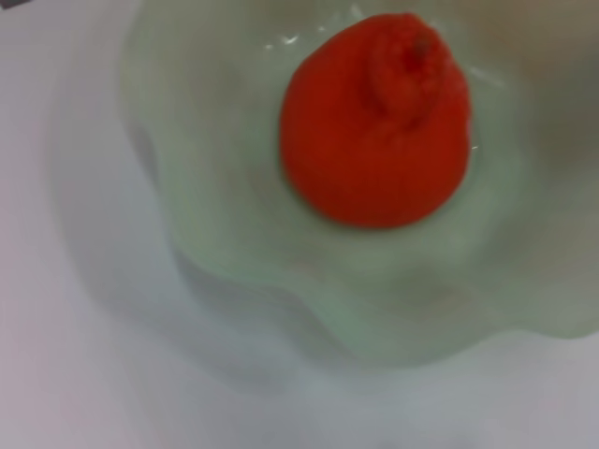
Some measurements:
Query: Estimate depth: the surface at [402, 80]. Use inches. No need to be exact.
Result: 8 in.
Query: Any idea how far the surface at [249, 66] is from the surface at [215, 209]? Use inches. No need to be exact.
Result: 3 in.
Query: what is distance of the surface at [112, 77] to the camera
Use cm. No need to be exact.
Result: 28 cm.
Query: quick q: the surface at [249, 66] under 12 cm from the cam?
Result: No.
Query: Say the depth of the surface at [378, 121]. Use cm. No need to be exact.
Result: 21 cm.
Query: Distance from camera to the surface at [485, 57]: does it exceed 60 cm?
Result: No.
